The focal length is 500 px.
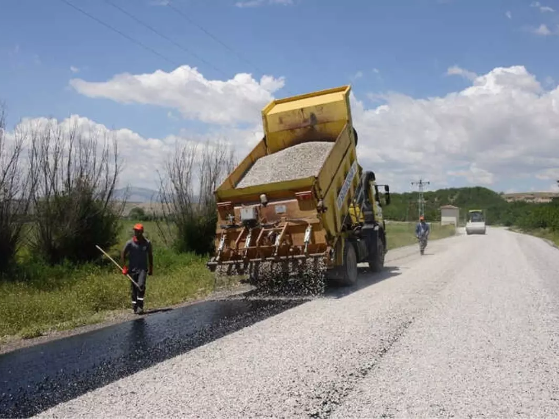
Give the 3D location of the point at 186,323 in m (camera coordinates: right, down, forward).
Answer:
(-1.36, 1.67, 7.40)

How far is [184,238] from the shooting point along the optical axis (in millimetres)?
18074

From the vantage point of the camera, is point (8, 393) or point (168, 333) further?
point (168, 333)

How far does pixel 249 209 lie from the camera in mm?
9725

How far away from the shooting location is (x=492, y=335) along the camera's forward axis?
588 centimetres

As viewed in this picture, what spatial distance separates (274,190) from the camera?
9660mm

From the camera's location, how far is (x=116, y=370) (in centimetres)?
508

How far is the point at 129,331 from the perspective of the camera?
6997mm

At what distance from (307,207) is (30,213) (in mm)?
7810

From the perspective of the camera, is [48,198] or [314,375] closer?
[314,375]

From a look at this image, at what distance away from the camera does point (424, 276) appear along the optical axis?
469 inches

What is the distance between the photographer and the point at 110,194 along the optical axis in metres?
15.2

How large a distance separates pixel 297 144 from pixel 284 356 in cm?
778

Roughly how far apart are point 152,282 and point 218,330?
541cm

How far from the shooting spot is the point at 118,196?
15676 millimetres

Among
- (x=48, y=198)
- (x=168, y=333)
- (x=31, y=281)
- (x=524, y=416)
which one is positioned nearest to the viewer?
(x=524, y=416)

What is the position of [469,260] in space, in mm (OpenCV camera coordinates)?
(6248, 1677, 16376)

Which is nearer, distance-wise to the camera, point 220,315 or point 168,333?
point 168,333

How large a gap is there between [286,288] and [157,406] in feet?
22.0

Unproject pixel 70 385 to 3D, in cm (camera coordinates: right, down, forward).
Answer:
(-193, 163, 470)

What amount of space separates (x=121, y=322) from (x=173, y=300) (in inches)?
74.0

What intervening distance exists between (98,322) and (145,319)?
0.72 m

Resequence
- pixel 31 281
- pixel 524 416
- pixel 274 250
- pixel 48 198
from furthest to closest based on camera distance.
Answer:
pixel 48 198 > pixel 31 281 > pixel 274 250 > pixel 524 416
